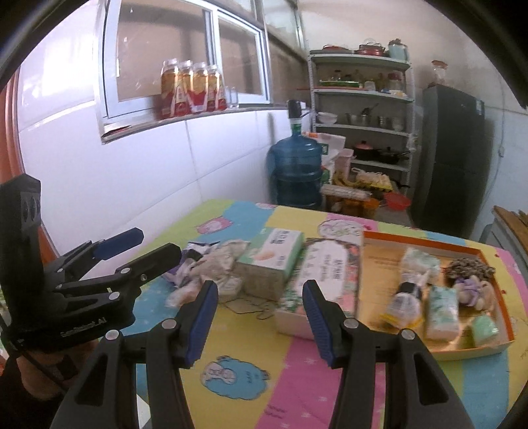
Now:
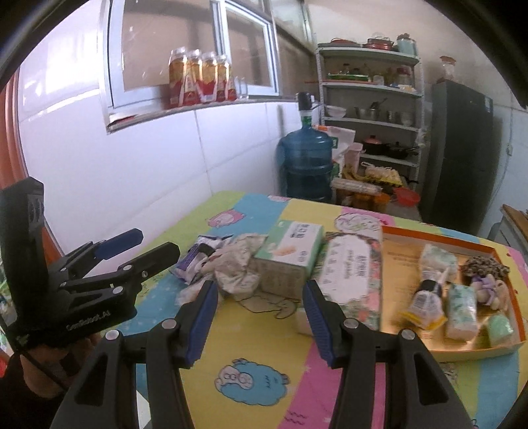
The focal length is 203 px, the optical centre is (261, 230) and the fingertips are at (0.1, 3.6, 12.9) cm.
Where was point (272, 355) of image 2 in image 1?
[254, 353]
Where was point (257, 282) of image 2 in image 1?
[240, 285]
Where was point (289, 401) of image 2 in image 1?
[269, 396]
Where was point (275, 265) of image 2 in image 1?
[256, 269]
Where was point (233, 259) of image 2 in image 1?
[217, 264]
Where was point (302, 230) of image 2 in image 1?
[282, 236]
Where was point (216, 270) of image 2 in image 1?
[202, 274]
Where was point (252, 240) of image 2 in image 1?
[235, 246]
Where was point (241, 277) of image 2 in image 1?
[224, 280]
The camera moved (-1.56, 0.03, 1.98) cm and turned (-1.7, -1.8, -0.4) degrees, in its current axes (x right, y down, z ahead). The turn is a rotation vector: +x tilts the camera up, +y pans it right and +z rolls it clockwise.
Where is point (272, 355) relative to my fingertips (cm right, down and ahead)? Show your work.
Match in image 1: (254, 353)
Lens distortion: too large to triangulate
Depth by eye ≈ 19.6 cm
Right of the camera ≈ 1.3 cm
Down from the camera ≈ 14.1 cm
From the fingertips = (right, down, depth) − fingertips = (1.3, 14.1, 19.6) − (0.1, 3.6, 12.9) = (1.2, 10.5, 6.7) cm
Between the fingers? no
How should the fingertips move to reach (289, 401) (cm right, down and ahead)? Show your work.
Match in image 1: (269, 396)
Lens distortion: too large to triangulate
Depth by eye ≈ 14.8 cm
Right of the camera ≈ 2.8 cm
Down from the camera ≈ 17.3 cm
From the fingertips = (right, down, depth) − fingertips = (2.8, 17.3, 14.8) − (0.1, 3.6, 12.9) = (2.7, 13.7, 1.9) cm
Between the fingers? no
